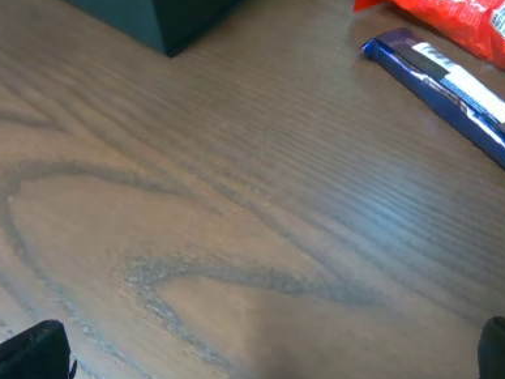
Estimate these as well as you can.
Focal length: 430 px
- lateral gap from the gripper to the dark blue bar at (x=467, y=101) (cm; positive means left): -10.8
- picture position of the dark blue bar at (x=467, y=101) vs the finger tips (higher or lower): higher
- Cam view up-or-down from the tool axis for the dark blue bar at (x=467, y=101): up
